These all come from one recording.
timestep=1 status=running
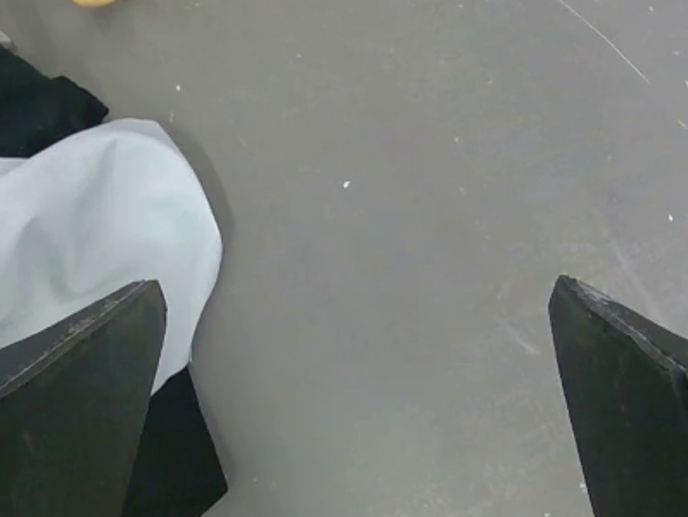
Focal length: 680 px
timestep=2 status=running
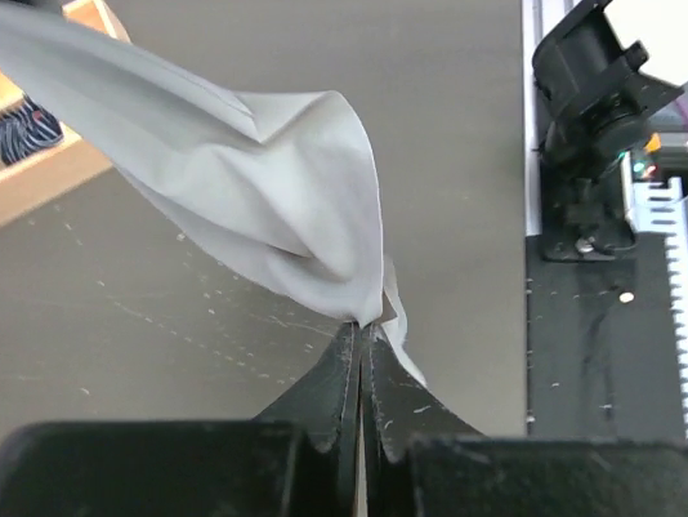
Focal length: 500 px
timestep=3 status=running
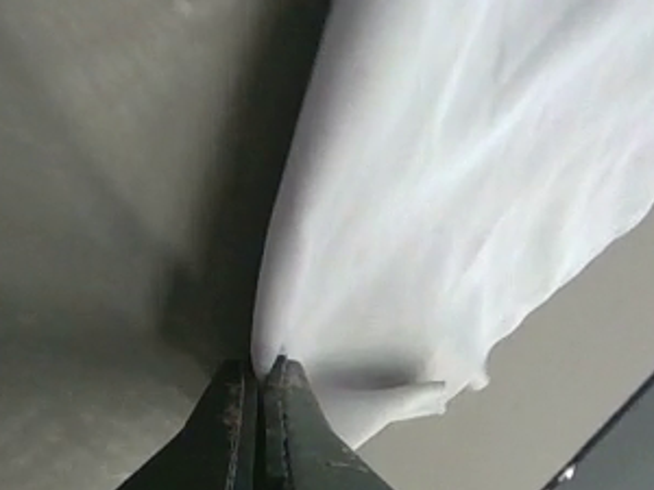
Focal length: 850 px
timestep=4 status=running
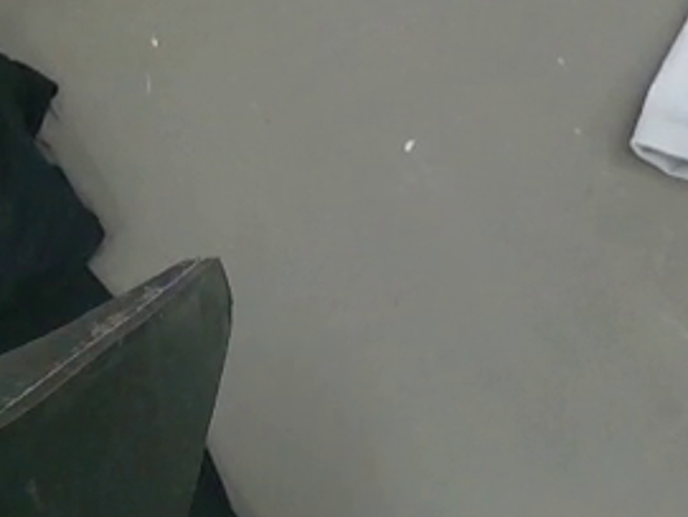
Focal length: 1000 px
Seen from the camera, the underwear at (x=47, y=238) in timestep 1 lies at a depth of 0.286 meters.
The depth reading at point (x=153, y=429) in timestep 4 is 0.126 meters.
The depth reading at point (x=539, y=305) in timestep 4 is 0.331 meters.
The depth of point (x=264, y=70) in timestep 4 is 0.371 meters.
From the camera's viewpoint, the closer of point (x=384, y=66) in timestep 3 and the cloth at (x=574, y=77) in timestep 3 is point (x=384, y=66) in timestep 3.
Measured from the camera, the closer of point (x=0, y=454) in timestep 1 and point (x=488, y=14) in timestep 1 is point (x=0, y=454) in timestep 1.
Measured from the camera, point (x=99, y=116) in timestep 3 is 0.120 meters away.
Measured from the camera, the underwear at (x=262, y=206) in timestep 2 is 0.160 meters away.
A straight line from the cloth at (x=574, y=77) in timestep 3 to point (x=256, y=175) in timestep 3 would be 0.077 meters long.
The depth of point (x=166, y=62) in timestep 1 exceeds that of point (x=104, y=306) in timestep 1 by 0.238 meters.
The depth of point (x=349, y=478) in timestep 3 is 0.092 meters.
